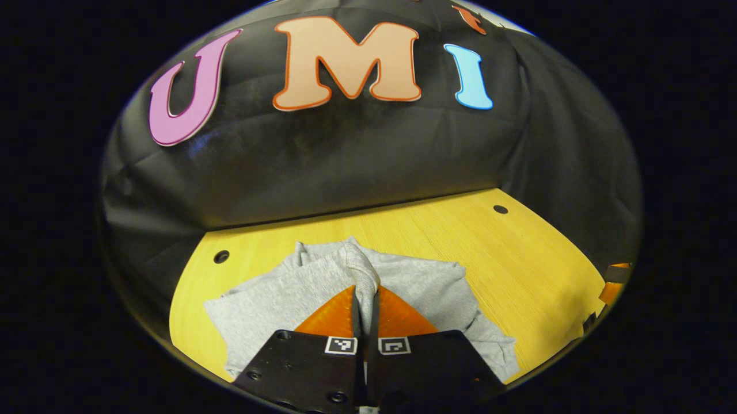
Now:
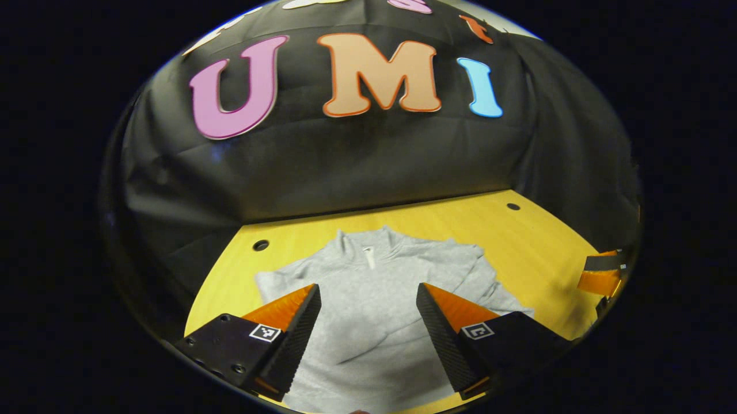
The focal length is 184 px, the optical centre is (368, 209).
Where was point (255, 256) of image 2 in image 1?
[216, 269]
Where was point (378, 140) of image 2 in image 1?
[343, 135]
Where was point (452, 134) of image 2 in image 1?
[433, 126]
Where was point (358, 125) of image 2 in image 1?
[318, 119]
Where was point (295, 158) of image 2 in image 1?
[248, 161]
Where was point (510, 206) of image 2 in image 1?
[496, 209]
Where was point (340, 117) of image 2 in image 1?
[294, 110]
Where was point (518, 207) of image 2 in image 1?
[505, 209]
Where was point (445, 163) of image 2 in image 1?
[424, 160]
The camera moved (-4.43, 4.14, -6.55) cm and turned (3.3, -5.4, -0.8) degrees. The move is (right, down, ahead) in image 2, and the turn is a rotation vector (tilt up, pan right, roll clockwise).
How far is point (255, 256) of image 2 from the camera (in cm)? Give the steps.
Match in image 1: (216, 269)
Lens distortion: too large to triangulate
Depth ≈ 38.6 cm
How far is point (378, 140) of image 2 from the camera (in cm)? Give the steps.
Match in image 1: (343, 135)
Lens distortion: too large to triangulate
Depth ≈ 46.1 cm
